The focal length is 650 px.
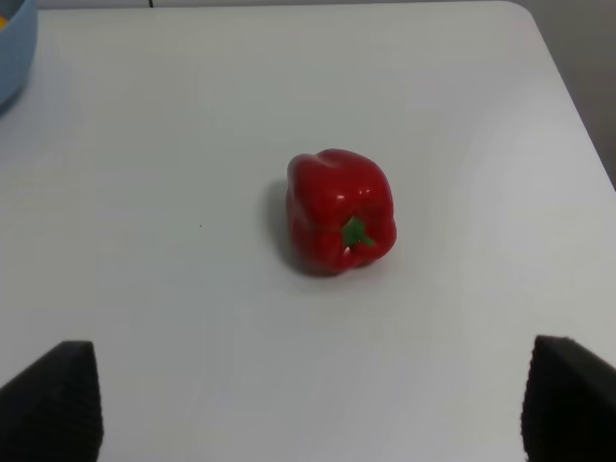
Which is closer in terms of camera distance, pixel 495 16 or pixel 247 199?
pixel 247 199

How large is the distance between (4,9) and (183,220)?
0.257 m

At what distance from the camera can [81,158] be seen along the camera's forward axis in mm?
537

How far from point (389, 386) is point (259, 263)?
5.06 inches

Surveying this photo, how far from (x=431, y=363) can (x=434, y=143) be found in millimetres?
209

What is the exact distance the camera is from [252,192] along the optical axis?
0.514 metres

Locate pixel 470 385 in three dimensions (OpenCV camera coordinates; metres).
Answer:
(0.102, 0.097, 0.412)

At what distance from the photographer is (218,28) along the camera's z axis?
0.657 meters

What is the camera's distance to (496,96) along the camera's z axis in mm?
592

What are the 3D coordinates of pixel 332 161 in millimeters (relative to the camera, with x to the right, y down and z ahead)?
(18, -49, 459)

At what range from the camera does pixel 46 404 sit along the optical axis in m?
0.095

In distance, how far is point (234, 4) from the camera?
0.673 meters

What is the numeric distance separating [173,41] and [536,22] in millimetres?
400

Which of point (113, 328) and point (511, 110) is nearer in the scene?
point (113, 328)

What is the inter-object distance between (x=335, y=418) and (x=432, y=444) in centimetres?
5.9

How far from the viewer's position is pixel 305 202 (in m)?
0.438

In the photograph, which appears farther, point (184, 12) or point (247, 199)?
point (184, 12)

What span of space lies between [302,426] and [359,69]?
1.164 feet

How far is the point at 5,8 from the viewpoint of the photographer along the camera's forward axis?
0.560m

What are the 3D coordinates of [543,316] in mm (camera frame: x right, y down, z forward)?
(159, 58, 444)

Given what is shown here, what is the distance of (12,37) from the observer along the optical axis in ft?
1.597
